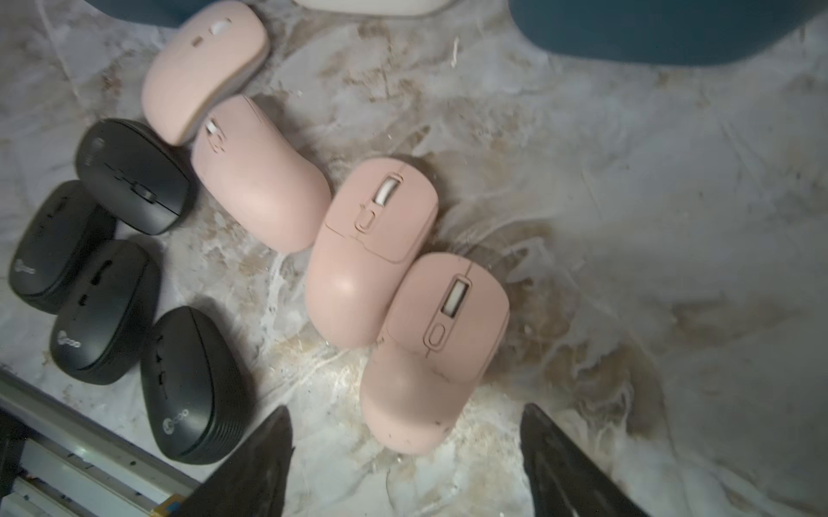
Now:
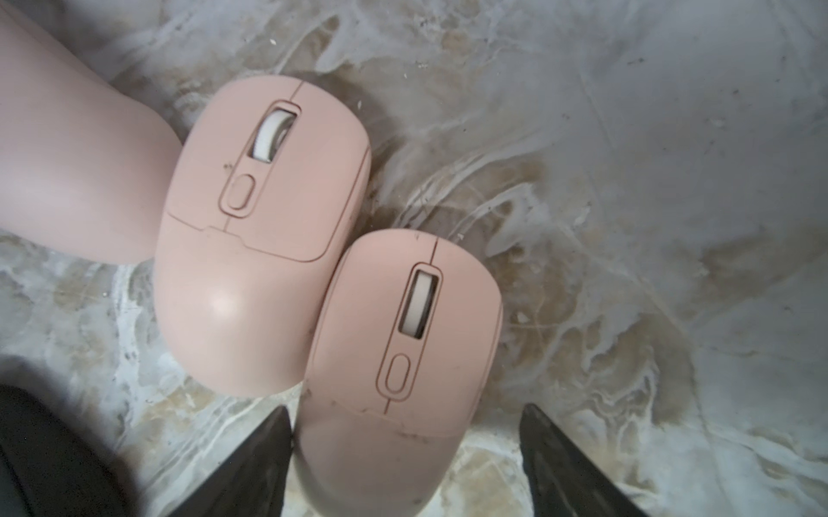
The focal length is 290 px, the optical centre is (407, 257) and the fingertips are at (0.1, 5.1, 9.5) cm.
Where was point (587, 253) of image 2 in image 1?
[580, 291]
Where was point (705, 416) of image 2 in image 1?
[673, 437]
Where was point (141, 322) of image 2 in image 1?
[282, 289]
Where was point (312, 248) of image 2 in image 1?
[399, 256]
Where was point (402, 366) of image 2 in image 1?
[439, 331]
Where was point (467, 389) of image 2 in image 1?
[479, 355]
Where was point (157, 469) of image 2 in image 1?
[271, 387]
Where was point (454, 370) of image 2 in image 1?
[472, 341]
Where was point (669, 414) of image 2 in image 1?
[641, 428]
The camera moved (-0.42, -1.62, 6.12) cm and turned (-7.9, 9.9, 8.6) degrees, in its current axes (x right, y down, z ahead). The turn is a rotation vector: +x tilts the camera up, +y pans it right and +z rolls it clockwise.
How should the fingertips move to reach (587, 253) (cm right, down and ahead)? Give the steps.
Same point in image 1: (580, 291)
Lens distortion: small
Without the rotation = (580, 291) rotated by (7.9, -9.9, -8.6) degrees = (518, 229)
Shift in x = 518 − 587 = -69 px
Pixels from centre = 518 − 407 = 111 px
Depth = (focal length × move right − pixels from centre × move ahead) / shift = (290 × (-0.42) − 111 × 6.12) / (-69) = (-121.8 − 679.32) / (-69) = -801.12 / (-69) = 11.6 cm
Right of the camera = (x − centre x) × depth / focal length = (587 − 407) × 11.6 / 290 = 7.2 cm
Down from the camera = (y − centre y) × depth / focal length = (253 − 257) × 11.6 / 290 = -0.2 cm
Offset = (right, down, depth) − fingertips = (7.2, -0.2, 11.6) − (0.1, 5.1, 9.5) = (7.1, -5.3, 2.1) cm
Between the fingers? no
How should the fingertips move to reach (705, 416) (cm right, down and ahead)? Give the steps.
Same point in image 1: (673, 437)
Lens distortion: small
Without the rotation = (673, 437) rotated by (7.9, -9.9, -8.6) degrees = (597, 338)
Shift in x = 597 − 705 = -108 px
Pixels from centre = 597 − 407 = 190 px
Depth = (focal length × move right − pixels from centre × move ahead) / shift = (290 × (-0.42) − 190 × 6.12) / (-108) = (-121.8 − 1162.8) / (-108) = -1284.6 / (-108) = 11.9 cm
Right of the camera ≈ 12.3 cm
Down from the camera ≈ 6.1 cm
Offset = (right, down, depth) − fingertips = (12.3, 6.1, 11.9) − (0.1, 5.1, 9.5) = (12.2, 1.0, 2.4) cm
Between the fingers? no
